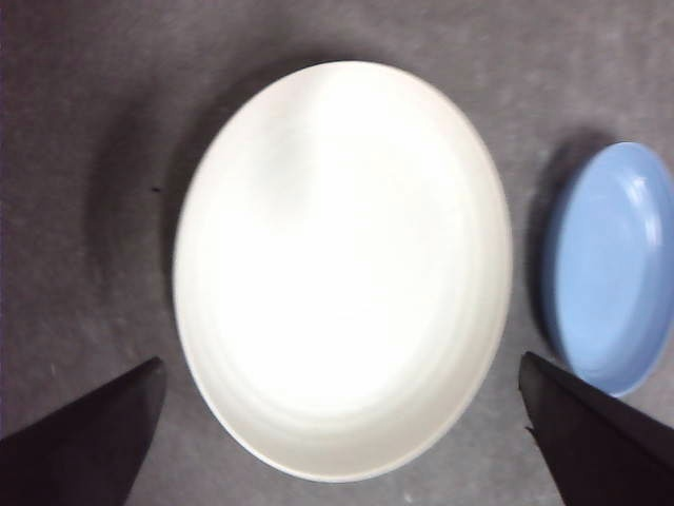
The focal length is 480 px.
Q1. is it lined up with the white plate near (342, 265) within 1 centimetre or not
Write 1 for yes and 0 for no.
A1. 0

Q2. After a 26 centimetres push forward along its pointing axis, is the end effector still shy of the white plate? Write 1 for yes and 0 for no.
A2. 0

